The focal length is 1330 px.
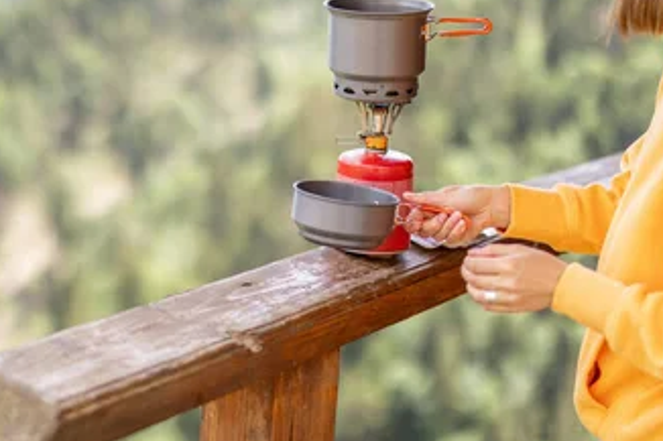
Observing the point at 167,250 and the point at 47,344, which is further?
the point at 167,250

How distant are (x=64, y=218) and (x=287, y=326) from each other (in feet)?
37.7

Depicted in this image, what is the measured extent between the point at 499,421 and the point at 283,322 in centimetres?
983

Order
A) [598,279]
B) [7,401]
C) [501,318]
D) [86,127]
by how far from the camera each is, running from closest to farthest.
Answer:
[7,401] < [598,279] < [501,318] < [86,127]

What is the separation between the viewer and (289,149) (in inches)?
488

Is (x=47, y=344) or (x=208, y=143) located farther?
(x=208, y=143)

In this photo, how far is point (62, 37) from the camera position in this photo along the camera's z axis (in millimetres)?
13326

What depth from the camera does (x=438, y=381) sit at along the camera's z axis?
36.3ft

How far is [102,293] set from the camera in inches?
469

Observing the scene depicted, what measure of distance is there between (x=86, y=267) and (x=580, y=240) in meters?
11.1

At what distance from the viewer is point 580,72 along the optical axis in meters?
11.6

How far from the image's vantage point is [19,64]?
1310 cm

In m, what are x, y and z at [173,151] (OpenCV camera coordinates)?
(-1.50, -0.66, 12.58)

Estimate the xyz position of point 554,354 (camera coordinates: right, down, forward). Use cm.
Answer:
(175, 106, 1071)

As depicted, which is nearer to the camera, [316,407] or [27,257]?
[316,407]

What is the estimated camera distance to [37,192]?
1260 cm

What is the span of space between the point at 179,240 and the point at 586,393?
1088 centimetres

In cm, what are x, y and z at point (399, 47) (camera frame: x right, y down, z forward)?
(7, -17, 130)

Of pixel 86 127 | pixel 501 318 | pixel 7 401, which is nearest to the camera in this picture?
pixel 7 401

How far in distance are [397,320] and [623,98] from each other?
33.5 feet

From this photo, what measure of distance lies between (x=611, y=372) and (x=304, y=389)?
0.92 ft

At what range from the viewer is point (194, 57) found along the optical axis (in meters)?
13.3

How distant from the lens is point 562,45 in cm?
1176
